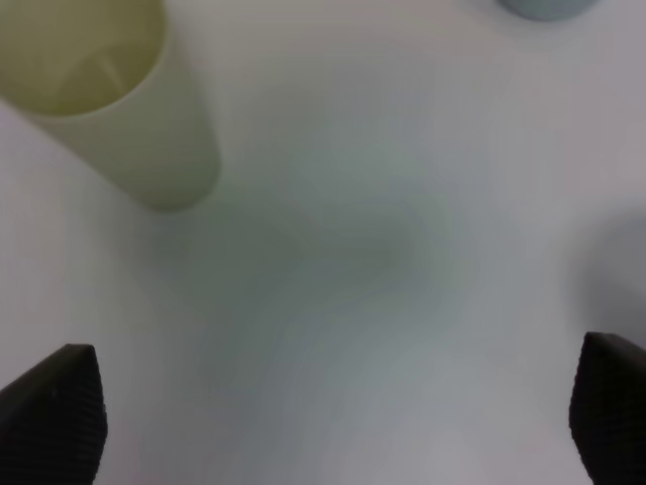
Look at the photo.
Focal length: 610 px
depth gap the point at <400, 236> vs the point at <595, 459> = 19.9 centimetres
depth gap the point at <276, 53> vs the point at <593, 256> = 5.0 centimetres
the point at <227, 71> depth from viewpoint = 35.2 centimetres
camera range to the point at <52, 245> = 31.6 centimetres
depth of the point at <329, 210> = 31.8 centimetres
